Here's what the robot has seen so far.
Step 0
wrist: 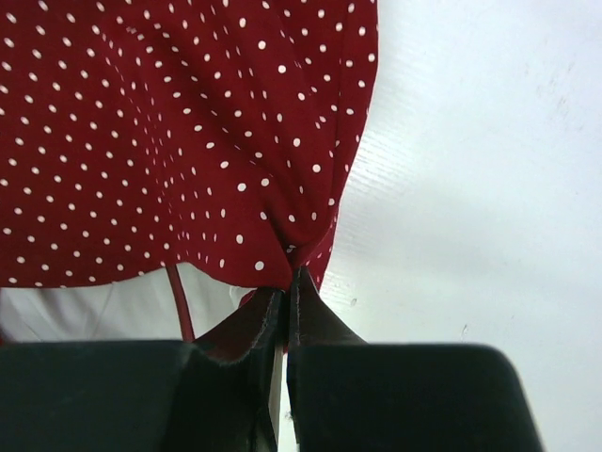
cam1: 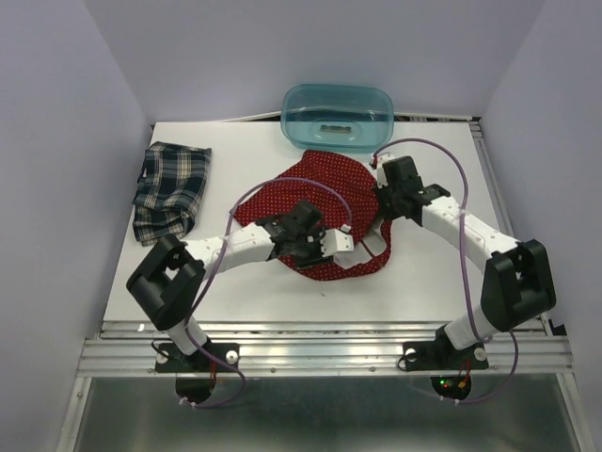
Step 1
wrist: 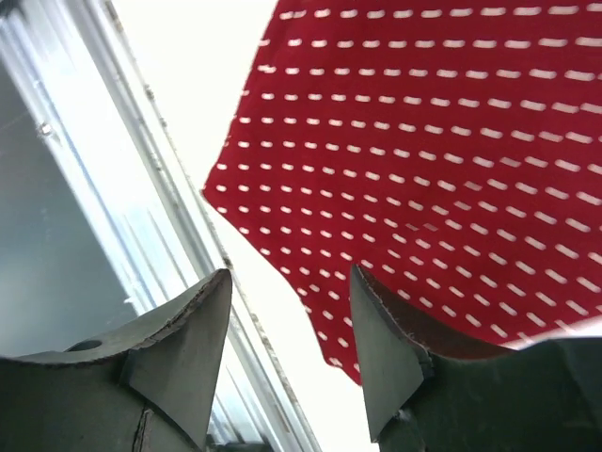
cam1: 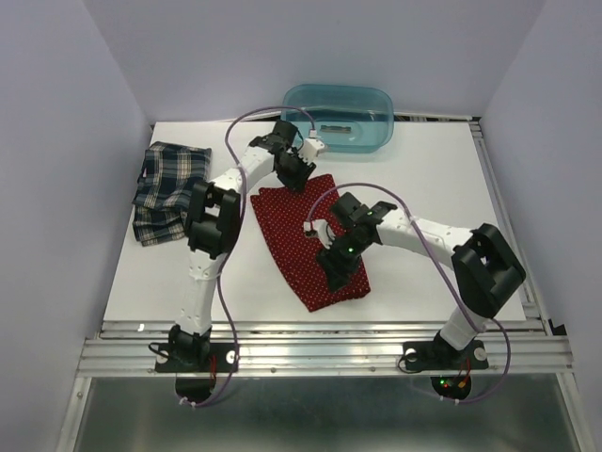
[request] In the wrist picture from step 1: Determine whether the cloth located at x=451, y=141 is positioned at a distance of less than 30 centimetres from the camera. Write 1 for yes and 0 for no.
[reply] 1
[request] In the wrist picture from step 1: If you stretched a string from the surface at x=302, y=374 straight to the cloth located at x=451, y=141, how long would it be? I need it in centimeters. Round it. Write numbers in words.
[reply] twenty centimetres
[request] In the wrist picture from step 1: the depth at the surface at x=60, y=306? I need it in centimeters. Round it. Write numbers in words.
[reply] forty centimetres
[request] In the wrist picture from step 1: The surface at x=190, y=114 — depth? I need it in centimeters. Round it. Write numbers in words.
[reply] twenty-four centimetres
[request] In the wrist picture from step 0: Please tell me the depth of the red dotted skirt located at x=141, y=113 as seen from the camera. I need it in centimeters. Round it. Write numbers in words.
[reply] nineteen centimetres
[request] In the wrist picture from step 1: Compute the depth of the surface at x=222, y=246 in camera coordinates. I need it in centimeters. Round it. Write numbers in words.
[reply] twenty-seven centimetres
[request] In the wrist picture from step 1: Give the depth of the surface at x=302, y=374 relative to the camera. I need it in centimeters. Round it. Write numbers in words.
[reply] twenty-eight centimetres
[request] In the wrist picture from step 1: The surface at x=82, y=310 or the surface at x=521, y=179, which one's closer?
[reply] the surface at x=521, y=179
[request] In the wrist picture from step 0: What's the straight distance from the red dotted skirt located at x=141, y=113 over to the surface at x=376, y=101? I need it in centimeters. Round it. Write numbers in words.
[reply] fourteen centimetres
